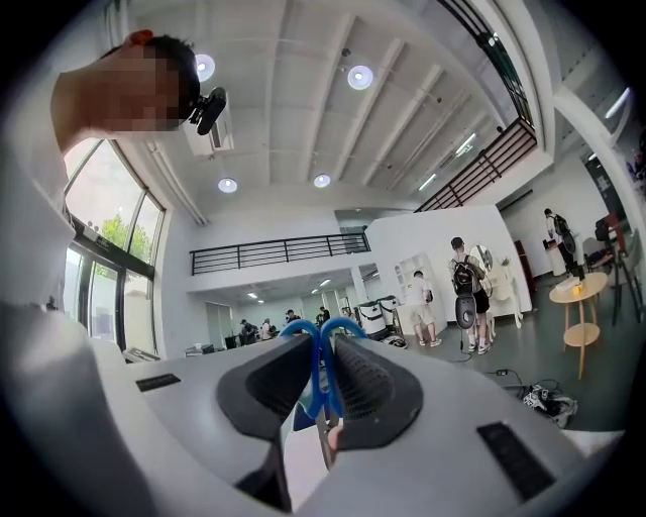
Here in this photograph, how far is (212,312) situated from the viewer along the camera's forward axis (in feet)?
16.55

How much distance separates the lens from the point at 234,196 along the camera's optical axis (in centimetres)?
504.2

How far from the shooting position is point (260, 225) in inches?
196.98

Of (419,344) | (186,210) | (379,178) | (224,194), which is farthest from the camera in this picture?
(379,178)

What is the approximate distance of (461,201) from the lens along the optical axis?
11.484 feet

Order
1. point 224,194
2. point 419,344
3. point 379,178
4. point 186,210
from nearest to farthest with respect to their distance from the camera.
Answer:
point 419,344 < point 186,210 < point 224,194 < point 379,178

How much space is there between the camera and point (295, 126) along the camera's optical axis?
12.354 ft

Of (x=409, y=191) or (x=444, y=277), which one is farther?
(x=409, y=191)

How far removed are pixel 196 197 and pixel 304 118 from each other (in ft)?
15.48

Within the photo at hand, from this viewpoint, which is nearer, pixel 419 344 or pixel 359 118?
pixel 419 344

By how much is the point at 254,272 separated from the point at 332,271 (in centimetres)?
242.0

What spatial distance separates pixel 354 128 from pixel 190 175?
5707 millimetres

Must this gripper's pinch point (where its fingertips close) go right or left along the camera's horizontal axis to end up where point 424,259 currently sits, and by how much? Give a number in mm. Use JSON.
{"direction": "right", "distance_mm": 2475}

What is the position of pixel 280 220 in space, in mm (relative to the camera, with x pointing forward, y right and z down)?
(5232, -1545, -1377)

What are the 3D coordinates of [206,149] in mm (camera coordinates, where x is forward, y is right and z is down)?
(2658, -2810, -2628)

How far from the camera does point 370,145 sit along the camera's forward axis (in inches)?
193.13

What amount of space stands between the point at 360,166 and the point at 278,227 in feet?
14.07

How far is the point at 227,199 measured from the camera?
4.94 m

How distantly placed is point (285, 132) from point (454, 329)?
271.01 inches

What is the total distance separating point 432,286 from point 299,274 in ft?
11.83

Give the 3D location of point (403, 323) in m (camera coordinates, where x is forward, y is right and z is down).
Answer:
(3.580, 2.090, 1.688)

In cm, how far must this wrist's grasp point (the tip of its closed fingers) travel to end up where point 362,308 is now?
429.9

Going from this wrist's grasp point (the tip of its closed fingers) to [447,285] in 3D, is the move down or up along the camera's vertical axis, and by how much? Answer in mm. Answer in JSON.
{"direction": "down", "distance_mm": 540}

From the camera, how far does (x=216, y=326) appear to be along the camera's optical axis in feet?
16.60

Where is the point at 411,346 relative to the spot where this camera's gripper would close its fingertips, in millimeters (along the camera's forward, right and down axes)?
(2510, 1793, 1730)

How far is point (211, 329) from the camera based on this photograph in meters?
4.57

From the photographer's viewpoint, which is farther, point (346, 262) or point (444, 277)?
point (346, 262)
